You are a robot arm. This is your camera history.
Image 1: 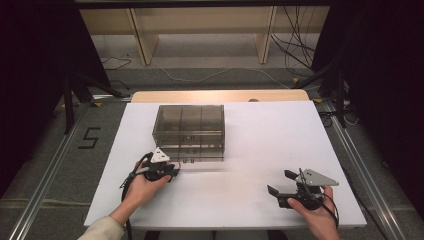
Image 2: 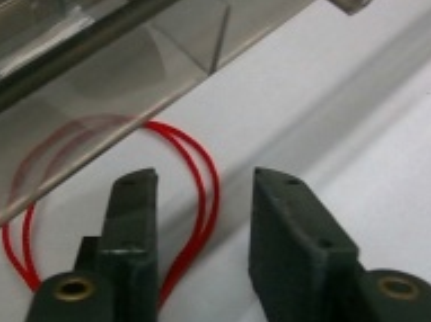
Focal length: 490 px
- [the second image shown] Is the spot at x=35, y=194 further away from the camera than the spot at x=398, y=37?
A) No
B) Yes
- A)
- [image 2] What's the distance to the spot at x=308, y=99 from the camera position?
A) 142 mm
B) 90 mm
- A)
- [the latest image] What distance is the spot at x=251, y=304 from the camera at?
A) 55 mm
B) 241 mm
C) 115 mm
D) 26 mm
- C)
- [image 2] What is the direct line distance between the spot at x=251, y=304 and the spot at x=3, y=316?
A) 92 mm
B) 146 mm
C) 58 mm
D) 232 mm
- C)
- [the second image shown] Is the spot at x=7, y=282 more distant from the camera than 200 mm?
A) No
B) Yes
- A)
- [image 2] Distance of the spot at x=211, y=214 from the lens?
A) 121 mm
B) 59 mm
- A)
